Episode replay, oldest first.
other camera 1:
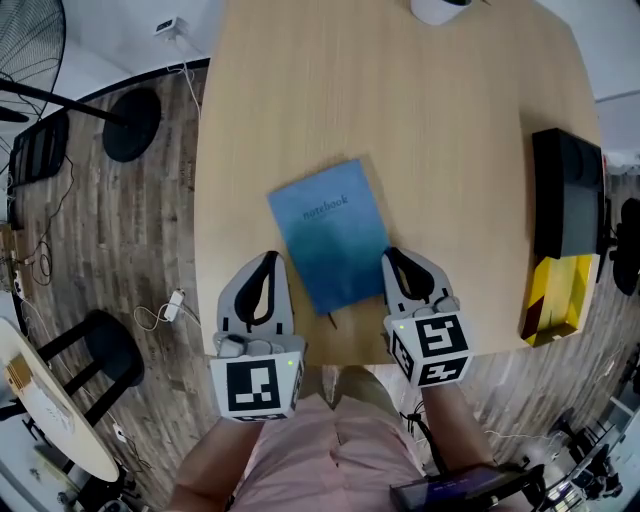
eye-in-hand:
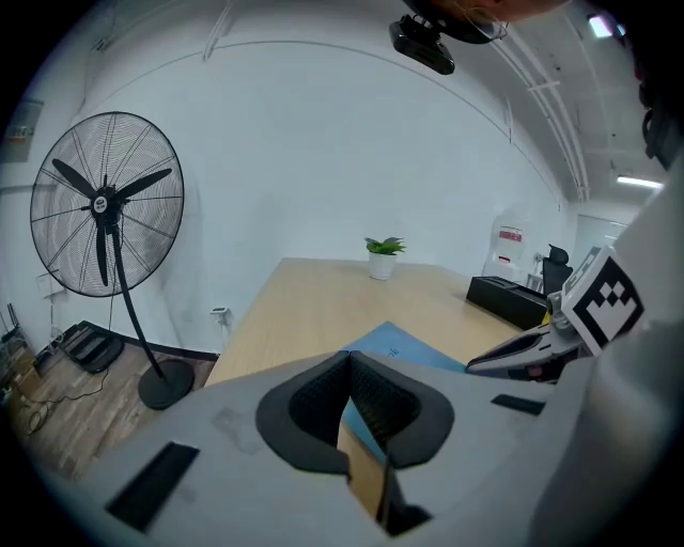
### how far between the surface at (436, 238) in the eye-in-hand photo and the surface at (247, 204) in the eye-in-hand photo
111.7 centimeters.

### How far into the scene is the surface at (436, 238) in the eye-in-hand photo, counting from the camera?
97.1 centimeters.

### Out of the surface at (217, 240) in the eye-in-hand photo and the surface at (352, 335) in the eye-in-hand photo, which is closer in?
The surface at (352, 335) in the eye-in-hand photo.

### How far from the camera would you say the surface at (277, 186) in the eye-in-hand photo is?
68.4 centimeters.

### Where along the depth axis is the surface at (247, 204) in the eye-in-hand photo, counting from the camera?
67.4 centimeters.

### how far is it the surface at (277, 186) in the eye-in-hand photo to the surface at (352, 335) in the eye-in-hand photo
74.7 centimeters.

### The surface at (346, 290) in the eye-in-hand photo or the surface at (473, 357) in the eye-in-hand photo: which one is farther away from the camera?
The surface at (346, 290) in the eye-in-hand photo.

